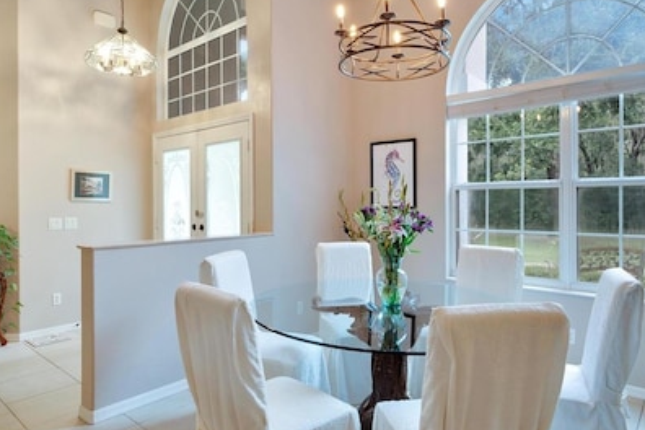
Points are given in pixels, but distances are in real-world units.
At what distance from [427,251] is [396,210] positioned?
1729 mm

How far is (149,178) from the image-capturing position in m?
5.18

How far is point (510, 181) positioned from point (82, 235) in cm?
425

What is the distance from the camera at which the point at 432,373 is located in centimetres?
130

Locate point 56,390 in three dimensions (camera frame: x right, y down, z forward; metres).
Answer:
(-1.85, 1.20, 3.07)

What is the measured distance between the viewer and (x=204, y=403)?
1.60 m

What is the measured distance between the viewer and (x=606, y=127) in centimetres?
290

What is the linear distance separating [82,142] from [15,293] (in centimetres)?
161

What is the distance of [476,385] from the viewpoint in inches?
48.8

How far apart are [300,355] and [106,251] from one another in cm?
134

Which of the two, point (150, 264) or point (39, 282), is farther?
point (39, 282)

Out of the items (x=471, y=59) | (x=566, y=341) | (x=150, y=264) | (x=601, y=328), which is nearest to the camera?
(x=566, y=341)

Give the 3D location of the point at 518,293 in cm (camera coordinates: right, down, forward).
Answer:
(122, 48, 264)

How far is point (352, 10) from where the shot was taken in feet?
13.9

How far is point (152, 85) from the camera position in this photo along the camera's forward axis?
507 cm

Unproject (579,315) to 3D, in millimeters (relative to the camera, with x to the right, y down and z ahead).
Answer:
(1836, 705, 3029)

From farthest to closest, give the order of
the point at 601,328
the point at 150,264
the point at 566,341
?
1. the point at 150,264
2. the point at 601,328
3. the point at 566,341

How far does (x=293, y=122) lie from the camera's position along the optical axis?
379 centimetres

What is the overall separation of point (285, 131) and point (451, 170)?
1.50m

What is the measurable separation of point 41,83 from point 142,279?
9.05 ft

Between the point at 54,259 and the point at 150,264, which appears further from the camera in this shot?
the point at 54,259

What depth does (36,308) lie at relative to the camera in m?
4.24

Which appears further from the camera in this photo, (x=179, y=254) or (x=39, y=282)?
(x=39, y=282)
